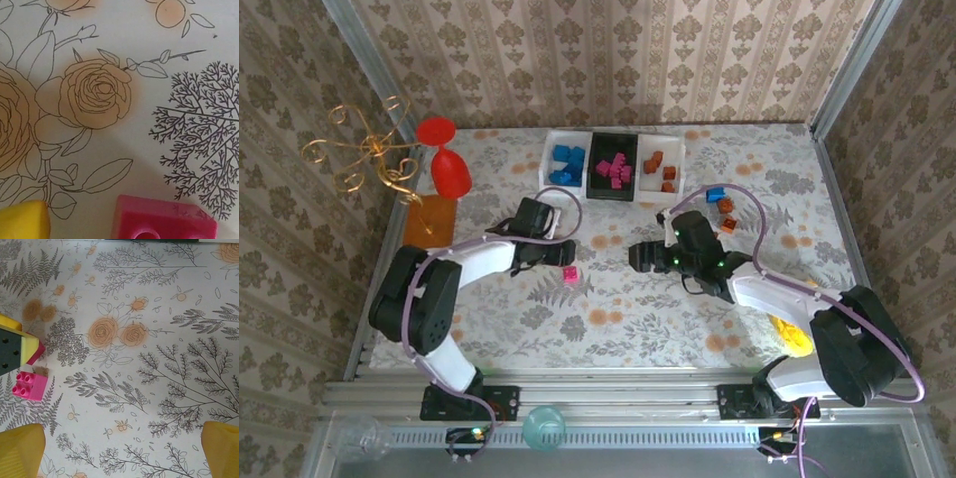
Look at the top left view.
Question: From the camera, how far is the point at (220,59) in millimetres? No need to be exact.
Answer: 114 mm.

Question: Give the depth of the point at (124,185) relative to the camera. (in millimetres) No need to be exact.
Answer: 112 mm.

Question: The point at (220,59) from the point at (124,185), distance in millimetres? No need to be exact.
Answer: 61 mm.

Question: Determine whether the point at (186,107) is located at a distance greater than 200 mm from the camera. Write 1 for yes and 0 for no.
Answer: 0

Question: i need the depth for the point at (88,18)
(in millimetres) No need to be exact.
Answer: 111 mm.

